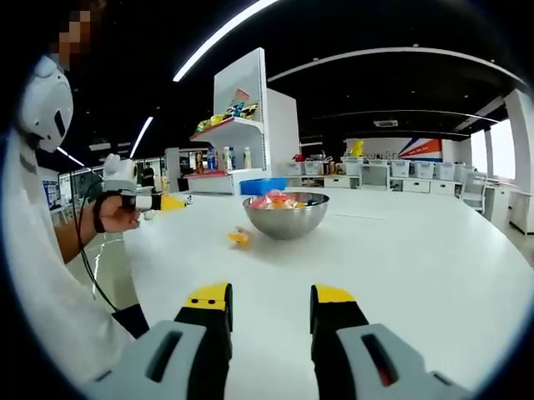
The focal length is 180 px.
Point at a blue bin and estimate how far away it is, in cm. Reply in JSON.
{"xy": [254, 187], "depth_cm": 108.8}
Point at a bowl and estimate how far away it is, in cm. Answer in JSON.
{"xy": [279, 224], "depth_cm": 33.3}
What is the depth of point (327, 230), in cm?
43.3
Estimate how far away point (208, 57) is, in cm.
198.3
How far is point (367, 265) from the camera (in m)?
0.25
